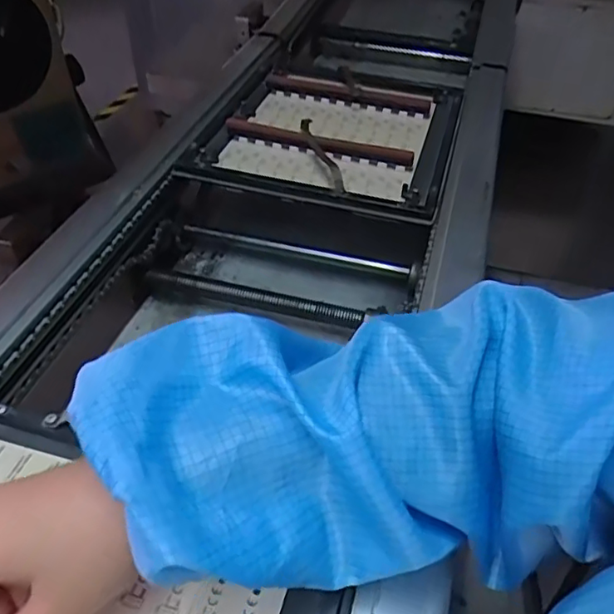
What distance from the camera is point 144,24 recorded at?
167.6 centimetres

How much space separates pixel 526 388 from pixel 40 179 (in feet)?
1.79

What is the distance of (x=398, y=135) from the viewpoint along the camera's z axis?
683 millimetres

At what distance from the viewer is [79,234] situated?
0.50m

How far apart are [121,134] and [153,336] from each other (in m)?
2.12

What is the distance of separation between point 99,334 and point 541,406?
0.45m

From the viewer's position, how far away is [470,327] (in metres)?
0.32

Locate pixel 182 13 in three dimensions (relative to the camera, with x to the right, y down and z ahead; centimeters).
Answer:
(-34.0, -80.0, 160.0)

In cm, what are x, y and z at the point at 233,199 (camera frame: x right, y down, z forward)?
(-8.6, -12.7, 68.7)

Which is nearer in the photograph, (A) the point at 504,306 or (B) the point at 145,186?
(A) the point at 504,306

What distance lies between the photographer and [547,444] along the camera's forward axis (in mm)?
262

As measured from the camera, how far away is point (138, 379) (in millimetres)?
254

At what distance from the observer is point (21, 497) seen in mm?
250

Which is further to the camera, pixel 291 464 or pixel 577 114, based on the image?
pixel 577 114

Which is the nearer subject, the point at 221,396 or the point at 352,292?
the point at 221,396

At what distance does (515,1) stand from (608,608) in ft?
4.05

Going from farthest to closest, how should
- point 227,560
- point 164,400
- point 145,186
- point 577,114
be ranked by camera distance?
1. point 577,114
2. point 145,186
3. point 164,400
4. point 227,560

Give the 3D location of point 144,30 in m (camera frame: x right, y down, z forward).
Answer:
(-0.466, -0.796, 1.687)

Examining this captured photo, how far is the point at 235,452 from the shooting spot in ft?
0.85

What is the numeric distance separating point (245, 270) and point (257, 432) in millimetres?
416

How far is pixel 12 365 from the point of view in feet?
1.40

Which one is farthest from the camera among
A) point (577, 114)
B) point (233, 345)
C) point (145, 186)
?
point (577, 114)

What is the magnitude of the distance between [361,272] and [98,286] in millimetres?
273
